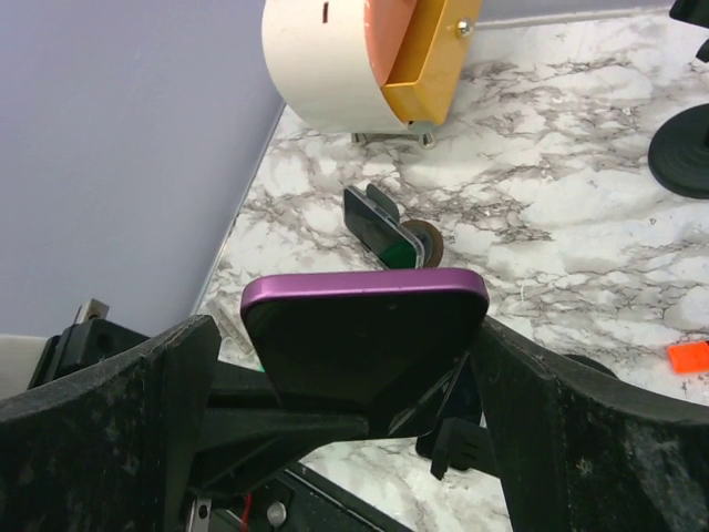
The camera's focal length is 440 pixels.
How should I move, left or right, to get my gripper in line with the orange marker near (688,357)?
Right
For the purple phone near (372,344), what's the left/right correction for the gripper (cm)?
Right by 1.0 centimetres
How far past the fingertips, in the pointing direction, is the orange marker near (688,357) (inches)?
4.7 inches
